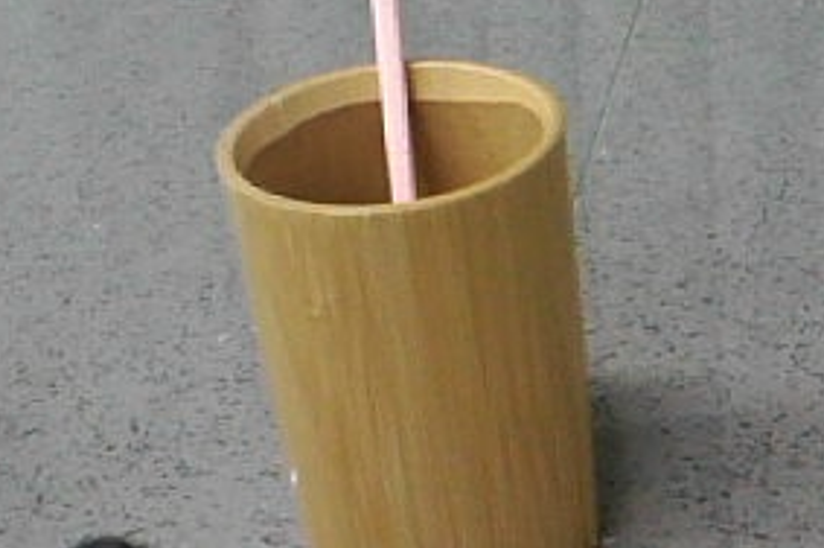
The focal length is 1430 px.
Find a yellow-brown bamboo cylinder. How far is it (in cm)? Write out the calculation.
Pixel: (417, 322)
Edges: (265, 369), (584, 339)
Size in the image = sqrt((584 - 265)**2 + (369 - 339)**2) = 320 px
Actual size ~ 7.7 cm
Distance from the camera = focal length * actual size / size in the image = 1430 * 7.7 / 320 = 34.4 cm
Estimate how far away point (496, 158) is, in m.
0.365
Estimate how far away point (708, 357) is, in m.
0.472
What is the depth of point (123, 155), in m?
0.635
